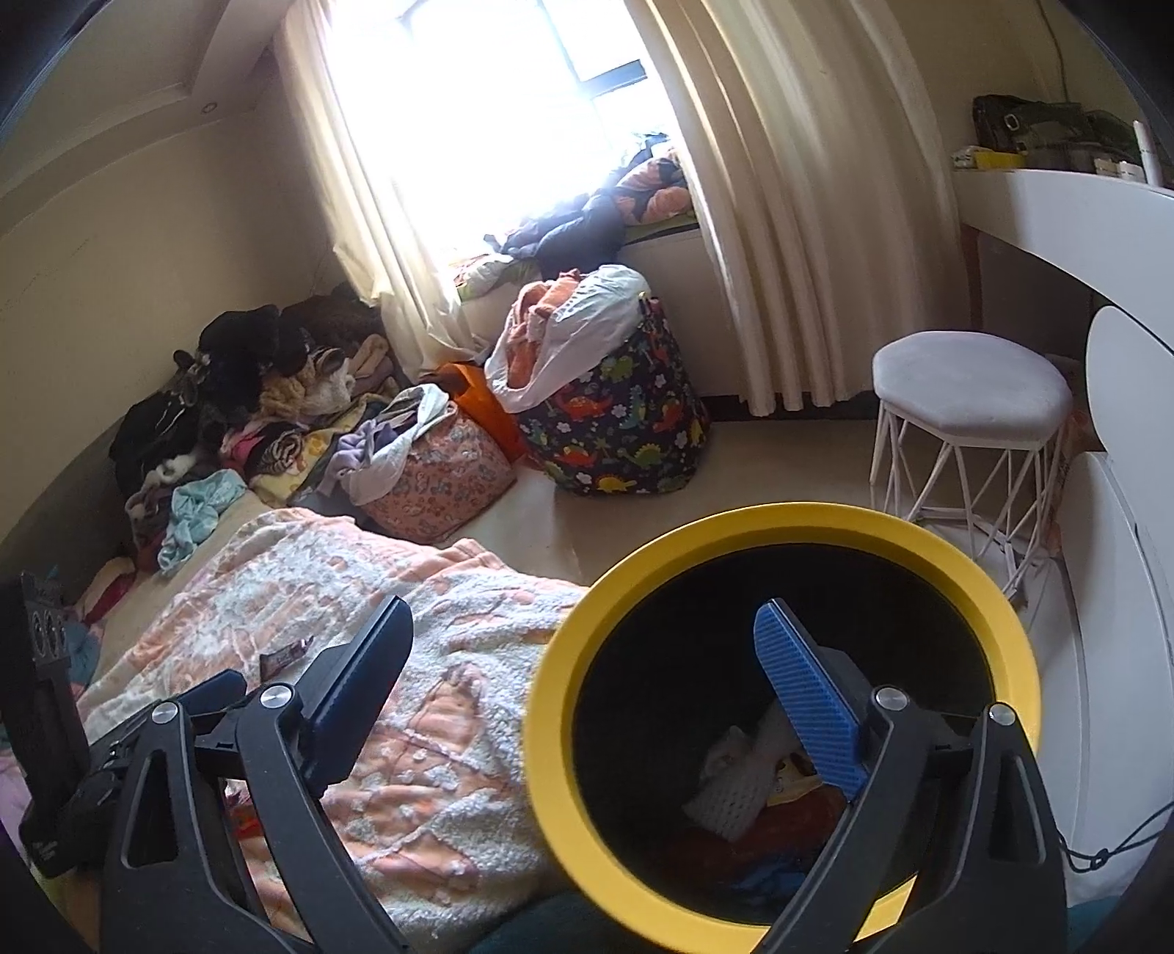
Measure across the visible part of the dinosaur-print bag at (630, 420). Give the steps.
Actual size ≈ 49.9 cm
Opposite edges: (561, 486), (684, 370)
Size in pixels = √((684 − 561)² + (486 − 370)²) = 169 px
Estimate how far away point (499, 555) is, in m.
1.303
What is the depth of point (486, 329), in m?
1.735
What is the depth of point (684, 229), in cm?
111.7
